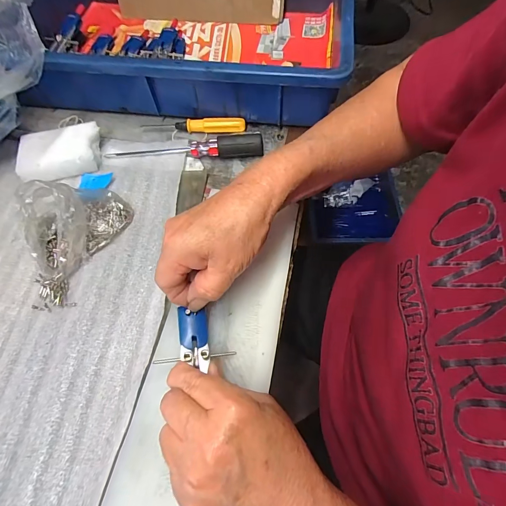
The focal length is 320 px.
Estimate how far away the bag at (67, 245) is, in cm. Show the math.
Opposite edges: (49, 181), (49, 309)
Actual span across the view ≈ 11.3 cm
Span in pixels = 309 − 181 = 128 px
Distance = focal length × actual span / span in pixels = 320 × 11.3 / 128 = 28.2 cm
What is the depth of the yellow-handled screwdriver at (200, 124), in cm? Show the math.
Opposite edges: (142, 125), (246, 125)
Actual span across the view ≈ 12.1 cm
Span in pixels = 246 − 142 = 104 px
Distance = focal length × actual span / span in pixels = 320 × 12.1 / 104 = 37.2 cm
